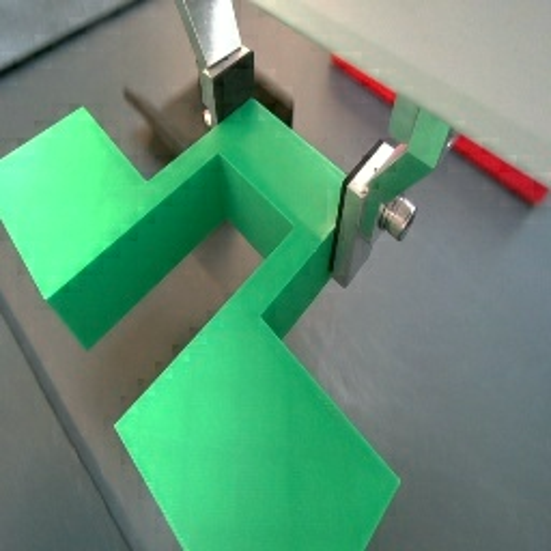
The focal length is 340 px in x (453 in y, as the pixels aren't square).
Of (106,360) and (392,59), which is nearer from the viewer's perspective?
(392,59)

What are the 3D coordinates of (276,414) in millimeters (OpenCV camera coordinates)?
(2, 31, 101)

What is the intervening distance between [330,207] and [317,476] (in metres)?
0.08

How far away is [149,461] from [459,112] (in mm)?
98

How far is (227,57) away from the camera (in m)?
0.15

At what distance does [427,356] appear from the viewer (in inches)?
9.31

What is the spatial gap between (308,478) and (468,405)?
0.18 m

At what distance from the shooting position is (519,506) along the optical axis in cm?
19.9

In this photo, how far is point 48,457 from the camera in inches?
7.37

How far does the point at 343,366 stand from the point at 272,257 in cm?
12.8

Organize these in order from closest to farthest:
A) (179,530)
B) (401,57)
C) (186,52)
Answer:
(401,57) → (179,530) → (186,52)

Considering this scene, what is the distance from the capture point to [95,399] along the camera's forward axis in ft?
0.71

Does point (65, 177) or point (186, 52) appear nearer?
point (65, 177)

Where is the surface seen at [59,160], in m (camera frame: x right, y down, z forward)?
(-0.091, -0.037, 0.145)

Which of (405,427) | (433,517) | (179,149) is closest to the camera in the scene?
(433,517)

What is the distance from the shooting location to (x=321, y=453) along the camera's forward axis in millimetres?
96

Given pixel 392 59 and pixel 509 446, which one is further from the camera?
pixel 509 446

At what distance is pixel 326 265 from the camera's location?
0.14 metres

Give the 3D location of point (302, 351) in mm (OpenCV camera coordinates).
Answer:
(23, 40, 235)

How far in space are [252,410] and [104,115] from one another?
1.027ft

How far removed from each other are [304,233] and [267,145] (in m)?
0.04

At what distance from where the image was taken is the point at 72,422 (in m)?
0.21

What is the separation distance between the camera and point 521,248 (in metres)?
0.28
